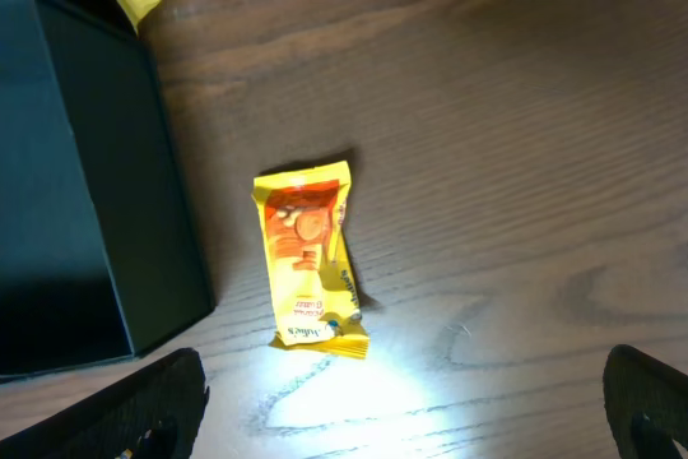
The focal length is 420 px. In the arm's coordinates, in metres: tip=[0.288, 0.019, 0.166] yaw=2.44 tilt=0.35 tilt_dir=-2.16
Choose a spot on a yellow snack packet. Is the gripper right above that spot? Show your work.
Yellow snack packet: pixel (301, 196)
Where the gripper would land: (410, 259)
Gap right in the picture ≈ -0.066 m
Gap up in the picture ≈ 0.040 m
Picture right, in the arm's axes = (cos(yaw), sin(yaw)) = (cos(2.44), sin(2.44)) = (-0.764, 0.645)
Picture up, in the arm's axes = (-sin(yaw), cos(yaw)) = (-0.645, -0.764)
Move = gap right · picture right + gap up · picture up = -0.066 · (-0.764, 0.645) + 0.040 · (-0.645, -0.764) = (0.025, -0.073) m
Goal = tip + move = (0.288, 0.019) + (0.025, -0.073) = (0.313, -0.054) m
Length of the move = √(0.025² + (-0.073)²) = 0.077 m
Lined up (within 0.02 m)? 0.077 ≥ 0.02, so no
